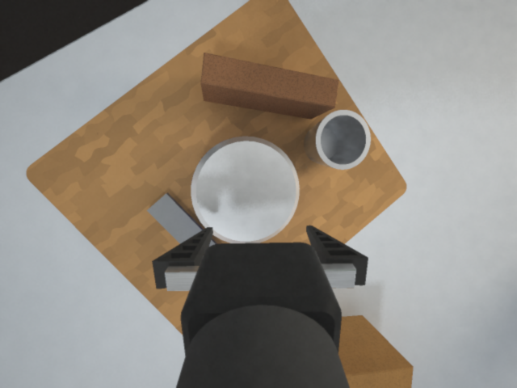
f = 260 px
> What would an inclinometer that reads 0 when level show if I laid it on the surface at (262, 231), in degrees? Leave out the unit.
0
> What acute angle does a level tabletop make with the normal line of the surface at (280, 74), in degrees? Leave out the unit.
90
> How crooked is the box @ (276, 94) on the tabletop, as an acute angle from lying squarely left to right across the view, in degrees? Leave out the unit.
7
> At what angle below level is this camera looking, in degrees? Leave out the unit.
79
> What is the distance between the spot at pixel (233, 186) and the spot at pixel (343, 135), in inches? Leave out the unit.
4.3
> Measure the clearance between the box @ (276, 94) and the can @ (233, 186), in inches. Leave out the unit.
1.1
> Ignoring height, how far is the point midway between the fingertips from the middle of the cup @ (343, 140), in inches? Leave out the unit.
3.7
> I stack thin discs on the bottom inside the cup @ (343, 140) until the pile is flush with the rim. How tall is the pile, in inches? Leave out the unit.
1.5
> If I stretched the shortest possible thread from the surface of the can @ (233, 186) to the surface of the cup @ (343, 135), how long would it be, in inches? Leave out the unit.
0.8
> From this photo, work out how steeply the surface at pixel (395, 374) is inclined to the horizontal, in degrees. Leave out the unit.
1
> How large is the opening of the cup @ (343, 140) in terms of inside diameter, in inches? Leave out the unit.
1.5
